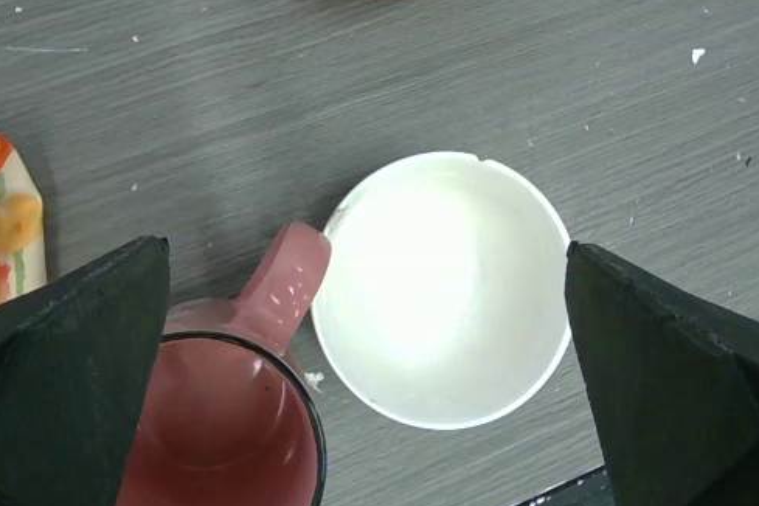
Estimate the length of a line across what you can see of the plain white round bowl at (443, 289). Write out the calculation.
True size ≈ 11.5 cm
Opposite edges: (440, 152), (440, 429)
Size in the image = 429 - 152 = 277 px
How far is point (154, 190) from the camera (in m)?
0.32
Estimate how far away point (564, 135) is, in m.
0.36
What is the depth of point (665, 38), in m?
0.38
